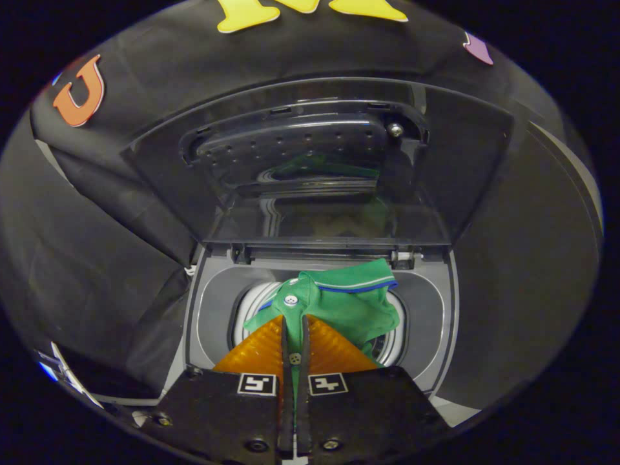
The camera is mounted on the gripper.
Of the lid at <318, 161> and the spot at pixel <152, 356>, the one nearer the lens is the lid at <318, 161>.
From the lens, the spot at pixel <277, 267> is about 25 cm away.
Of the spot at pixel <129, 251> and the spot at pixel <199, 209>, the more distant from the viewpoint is the spot at pixel <129, 251>.
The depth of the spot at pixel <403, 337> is 21 cm.
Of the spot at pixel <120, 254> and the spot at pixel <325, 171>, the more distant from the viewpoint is the spot at pixel <120, 254>.
